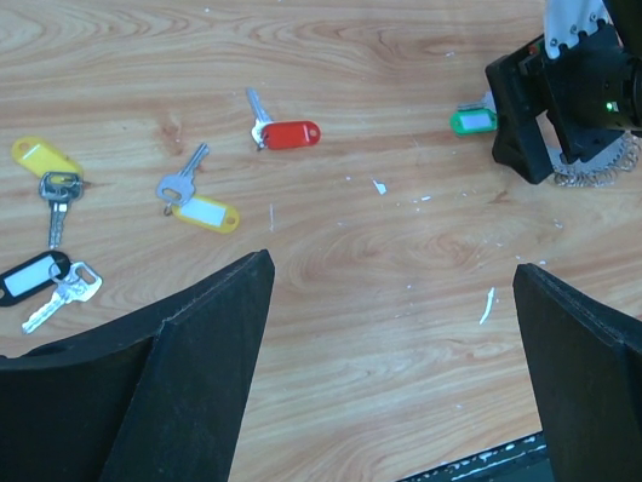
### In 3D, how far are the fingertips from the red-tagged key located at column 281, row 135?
I estimate 26.4 cm.

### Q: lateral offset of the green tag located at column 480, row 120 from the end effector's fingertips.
Maybe 7.6 cm to the right.

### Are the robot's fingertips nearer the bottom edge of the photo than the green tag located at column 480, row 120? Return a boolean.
True.

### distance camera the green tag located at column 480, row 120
About 43.8 cm from the camera.

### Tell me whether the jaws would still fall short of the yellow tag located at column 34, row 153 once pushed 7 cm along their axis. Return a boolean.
True

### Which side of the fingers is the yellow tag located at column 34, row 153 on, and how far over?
Approximately 25.2 cm to the left.

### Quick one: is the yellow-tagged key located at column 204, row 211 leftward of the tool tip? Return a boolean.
True

